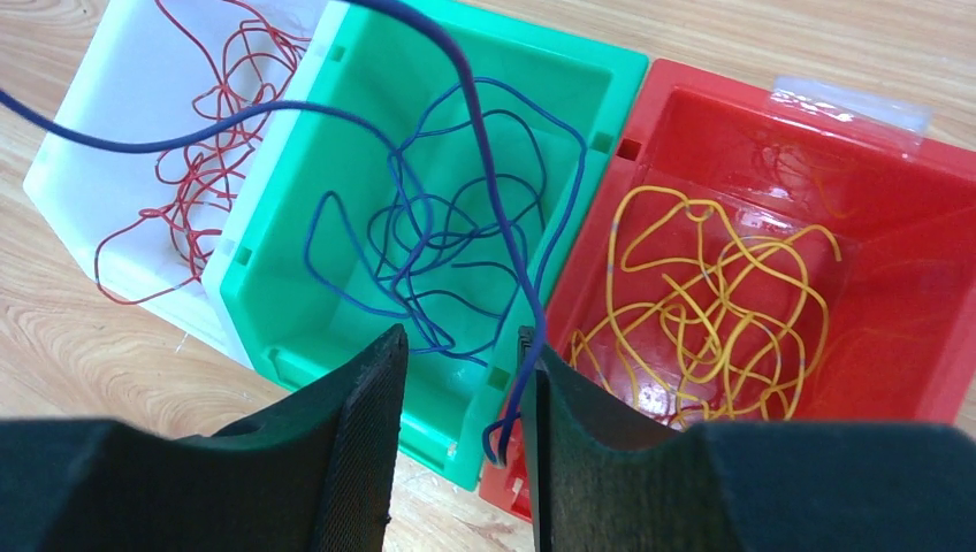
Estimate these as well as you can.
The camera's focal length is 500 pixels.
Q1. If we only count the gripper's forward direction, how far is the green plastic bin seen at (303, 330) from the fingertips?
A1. About 5 centimetres.

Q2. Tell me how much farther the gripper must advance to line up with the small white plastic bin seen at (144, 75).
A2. Roughly 15 centimetres.

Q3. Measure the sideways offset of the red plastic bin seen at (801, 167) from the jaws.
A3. It's 12 centimetres right.

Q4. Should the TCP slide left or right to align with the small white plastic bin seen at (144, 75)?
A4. From what I can see, left.

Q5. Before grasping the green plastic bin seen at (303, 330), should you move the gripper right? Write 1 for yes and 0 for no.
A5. 0

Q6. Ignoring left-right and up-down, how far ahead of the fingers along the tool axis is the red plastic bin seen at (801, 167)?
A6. Approx. 6 centimetres.

